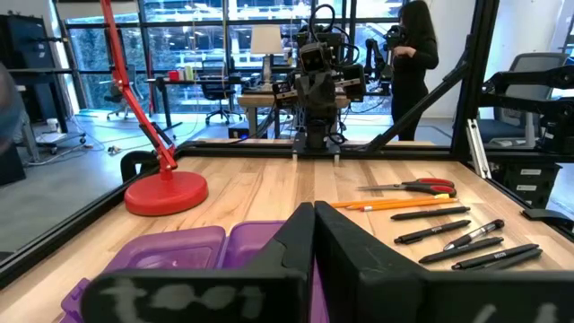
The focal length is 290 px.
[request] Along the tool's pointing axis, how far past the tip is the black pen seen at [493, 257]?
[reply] Close to 212 mm.
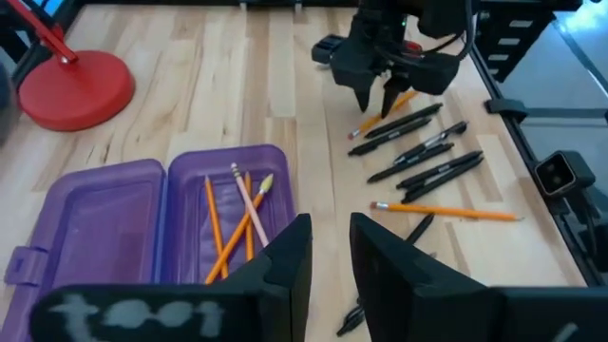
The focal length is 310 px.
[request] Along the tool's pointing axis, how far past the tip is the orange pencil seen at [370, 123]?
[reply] Close to 360 mm.
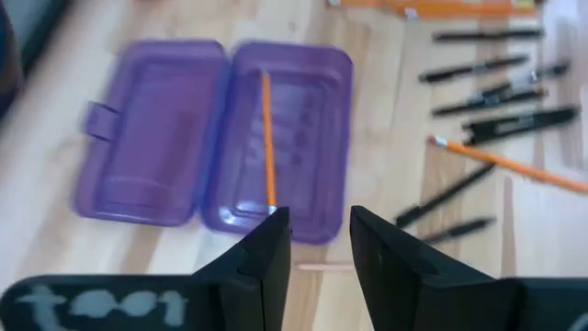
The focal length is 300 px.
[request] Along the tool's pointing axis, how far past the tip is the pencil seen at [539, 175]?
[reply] Close to 211 mm.
